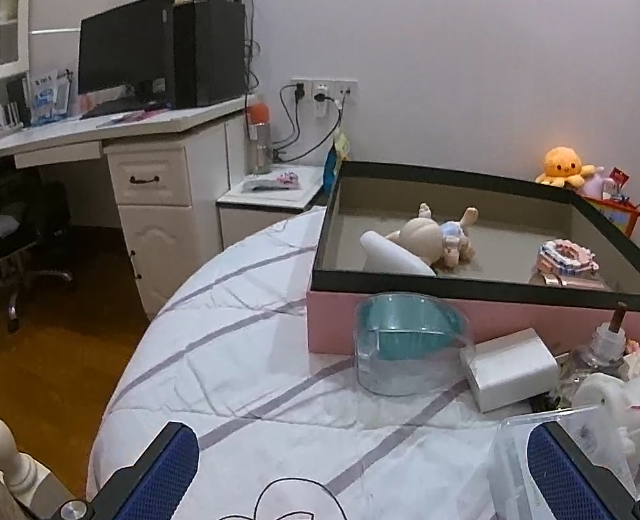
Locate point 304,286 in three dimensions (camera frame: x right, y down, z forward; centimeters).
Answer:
(-1.2, 2.0, 30.6)

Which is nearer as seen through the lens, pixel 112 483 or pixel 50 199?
pixel 112 483

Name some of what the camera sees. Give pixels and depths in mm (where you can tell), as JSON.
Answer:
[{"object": "brick ring", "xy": [566, 259]}, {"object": "round counter", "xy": [252, 401], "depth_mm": 205}, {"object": "pink tray", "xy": [485, 318], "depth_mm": 220}, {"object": "doll", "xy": [437, 238], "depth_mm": 309}, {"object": "white charger", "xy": [507, 366], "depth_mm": 198}, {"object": "teal bowl", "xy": [407, 337], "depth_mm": 199}]

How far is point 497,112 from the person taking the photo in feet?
4.059

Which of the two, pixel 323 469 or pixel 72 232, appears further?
pixel 72 232

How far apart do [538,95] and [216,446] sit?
1.442 meters

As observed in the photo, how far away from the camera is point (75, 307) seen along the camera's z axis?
1.454m

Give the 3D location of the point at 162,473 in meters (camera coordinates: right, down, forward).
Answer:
(-0.040, 0.051, 0.082)

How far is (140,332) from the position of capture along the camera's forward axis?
1331 millimetres

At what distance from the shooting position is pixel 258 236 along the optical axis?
38.4cm

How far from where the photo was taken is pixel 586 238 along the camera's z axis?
1.183 feet

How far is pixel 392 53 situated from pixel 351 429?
1350mm

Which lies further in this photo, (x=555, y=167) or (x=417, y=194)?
(x=555, y=167)

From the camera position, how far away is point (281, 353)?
9.43 inches

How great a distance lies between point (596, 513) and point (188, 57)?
4.372 feet

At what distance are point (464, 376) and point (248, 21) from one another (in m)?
1.501

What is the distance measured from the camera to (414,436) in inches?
7.24

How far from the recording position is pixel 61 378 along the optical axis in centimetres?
111.4
